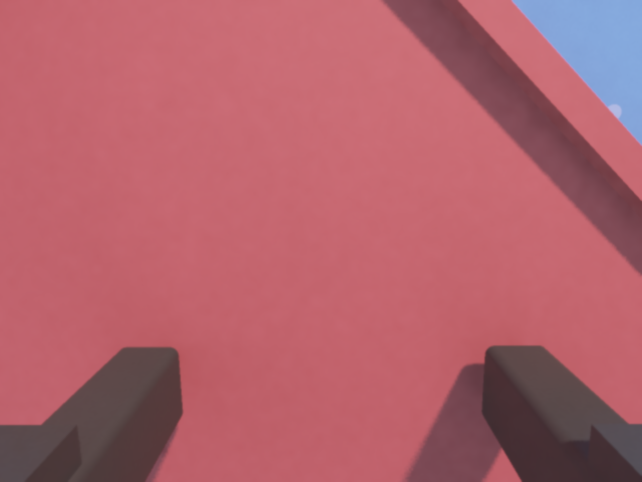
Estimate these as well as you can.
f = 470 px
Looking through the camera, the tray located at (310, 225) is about 4.2 in away.
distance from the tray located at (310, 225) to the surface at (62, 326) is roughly 2.6 in
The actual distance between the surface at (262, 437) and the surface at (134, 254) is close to 2.2 in.
